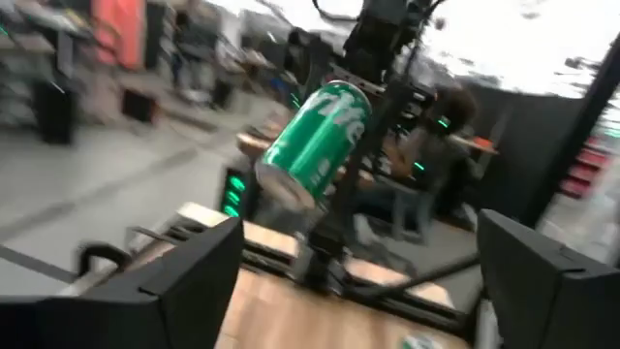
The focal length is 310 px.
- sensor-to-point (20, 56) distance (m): 3.0
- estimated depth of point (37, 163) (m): 2.6
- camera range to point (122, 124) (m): 3.9
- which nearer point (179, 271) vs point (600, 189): point (179, 271)
